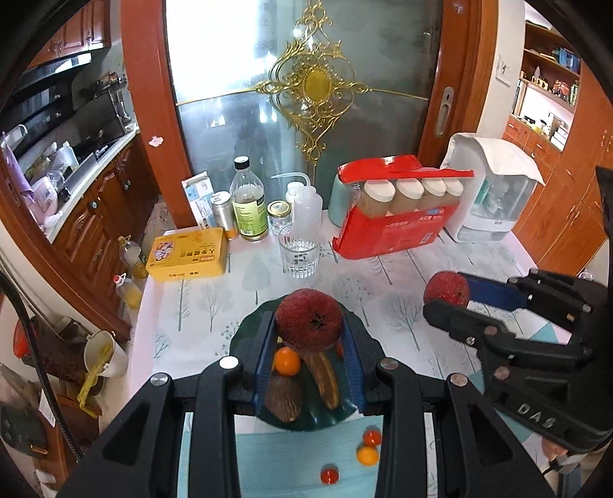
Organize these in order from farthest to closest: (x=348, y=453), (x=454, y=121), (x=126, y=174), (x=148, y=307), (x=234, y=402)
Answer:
(x=126, y=174)
(x=454, y=121)
(x=148, y=307)
(x=348, y=453)
(x=234, y=402)

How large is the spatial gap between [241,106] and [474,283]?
1.690ft

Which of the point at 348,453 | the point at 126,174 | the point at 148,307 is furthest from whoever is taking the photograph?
the point at 126,174

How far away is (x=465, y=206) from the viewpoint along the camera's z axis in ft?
1.551

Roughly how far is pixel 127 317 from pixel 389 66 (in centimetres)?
167.9

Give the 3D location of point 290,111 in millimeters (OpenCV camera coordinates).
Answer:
(-32, -327, 446)

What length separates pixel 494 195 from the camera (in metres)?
0.451

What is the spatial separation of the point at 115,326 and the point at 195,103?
4.046ft

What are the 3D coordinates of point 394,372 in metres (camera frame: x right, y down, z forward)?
(0.031, 0.039, 0.071)

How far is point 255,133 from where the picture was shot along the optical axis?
476 mm

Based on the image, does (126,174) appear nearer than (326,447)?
No

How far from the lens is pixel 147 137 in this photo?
15.00 inches

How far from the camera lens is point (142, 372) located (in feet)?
1.097

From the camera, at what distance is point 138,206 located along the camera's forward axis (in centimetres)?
145.6

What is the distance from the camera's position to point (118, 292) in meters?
1.055

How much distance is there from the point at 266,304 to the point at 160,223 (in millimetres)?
1686

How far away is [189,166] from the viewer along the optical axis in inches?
19.08

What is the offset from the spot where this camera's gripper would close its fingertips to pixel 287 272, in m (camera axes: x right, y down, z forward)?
(-0.037, -0.008, 0.362)

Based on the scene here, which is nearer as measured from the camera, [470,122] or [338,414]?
[338,414]

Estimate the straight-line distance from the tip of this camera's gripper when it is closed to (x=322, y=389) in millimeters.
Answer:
246

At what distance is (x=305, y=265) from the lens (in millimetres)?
480

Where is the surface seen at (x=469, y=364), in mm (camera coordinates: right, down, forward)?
(329, 210, 353)

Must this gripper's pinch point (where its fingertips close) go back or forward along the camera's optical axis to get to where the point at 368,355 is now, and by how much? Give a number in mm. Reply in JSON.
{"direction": "back", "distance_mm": 47}

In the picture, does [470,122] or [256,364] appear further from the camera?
[470,122]

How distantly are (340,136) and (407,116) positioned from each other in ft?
0.640

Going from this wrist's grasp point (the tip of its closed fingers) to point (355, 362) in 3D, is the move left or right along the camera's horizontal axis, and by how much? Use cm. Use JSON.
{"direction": "right", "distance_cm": 1.9}

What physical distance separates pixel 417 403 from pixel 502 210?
2.199 feet
